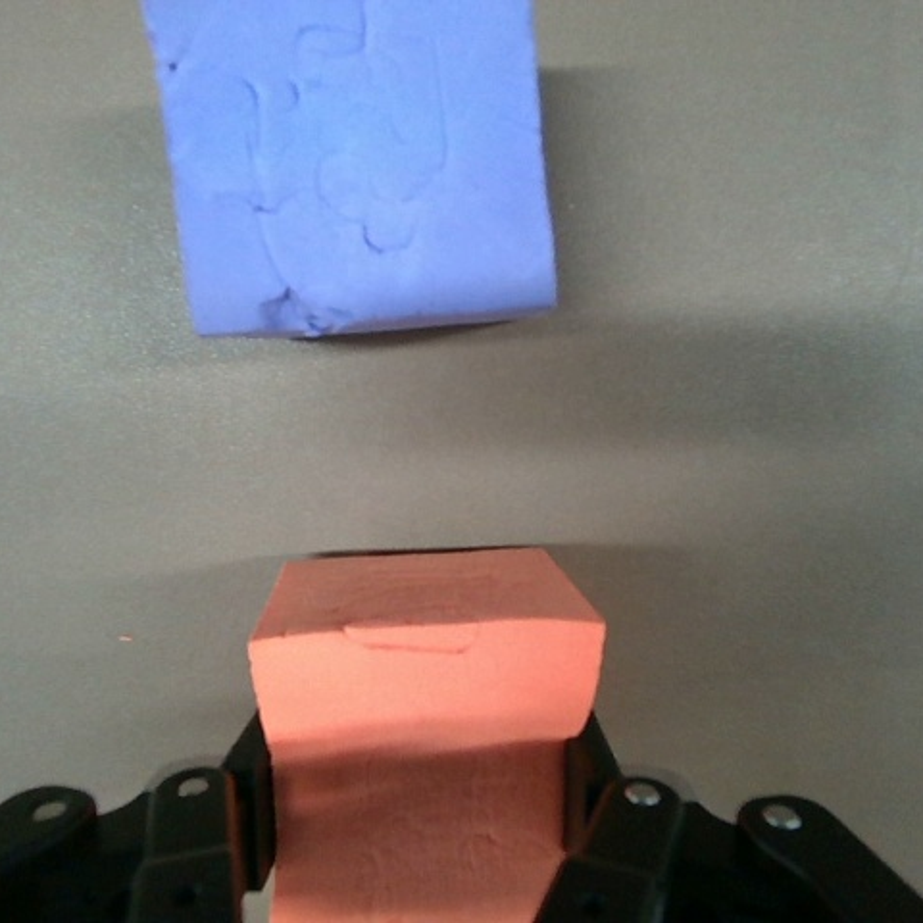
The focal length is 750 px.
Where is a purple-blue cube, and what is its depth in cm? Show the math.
Location: (354, 166)
Endpoints: (171, 174), (541, 141)
Size in pixels = √((541 − 171)² + (174 − 141)²) = 371 px
Actual size ≈ 5.9 cm
Depth = focal length × actual size / size in pixels = 750 × 5.9 / 371 = 11.9 cm
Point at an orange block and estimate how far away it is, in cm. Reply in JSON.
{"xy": [424, 654], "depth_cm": 13.1}
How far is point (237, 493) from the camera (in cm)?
18.8
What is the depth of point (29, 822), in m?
0.102
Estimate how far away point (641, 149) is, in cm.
17.5
